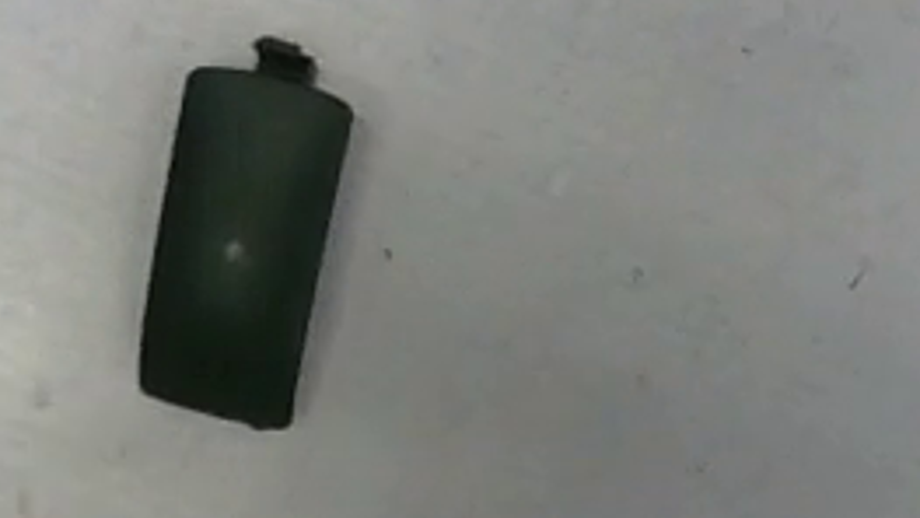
Would a small pan to the right move the dark battery cover @ (x=250, y=246) closer to the edge of the picture?
Answer: Yes.
Of the right or left border of the picture, which does the dark battery cover @ (x=250, y=246) sit away from?
Answer: Right.
